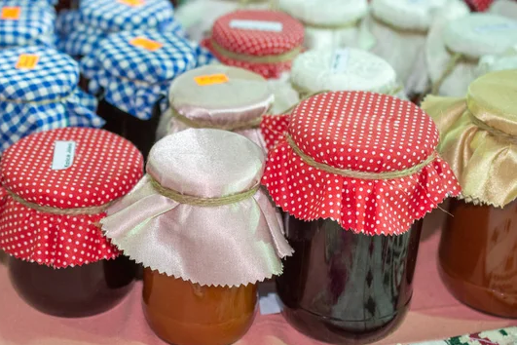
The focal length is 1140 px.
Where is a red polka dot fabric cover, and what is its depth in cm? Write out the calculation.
Pixel: (357, 150)
Endpoints: (270, 152), (455, 177)
Span in the image = √((455 − 270)² + (177 − 152)²) = 187 px
Real span ≈ 11.6 cm
Depth = focal length × real span / span in the image = 1140 × 11.6 / 187 = 70.7 cm
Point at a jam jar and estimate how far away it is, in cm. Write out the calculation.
Pixel: (353, 210)
Endpoints: (342, 342), (363, 93)
Span in the image = √((363 − 342)² + (342 − 93)²) = 250 px
Real span ≈ 16.0 cm
Depth = focal length × real span / span in the image = 1140 × 16.0 / 250 = 73.0 cm
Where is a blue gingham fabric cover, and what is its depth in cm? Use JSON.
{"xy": [21, 99], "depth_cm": 82.2}
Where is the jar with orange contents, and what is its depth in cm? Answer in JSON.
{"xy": [201, 236], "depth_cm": 70.7}
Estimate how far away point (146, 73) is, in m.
0.861
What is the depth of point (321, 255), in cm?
74.1
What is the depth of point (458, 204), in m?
0.789
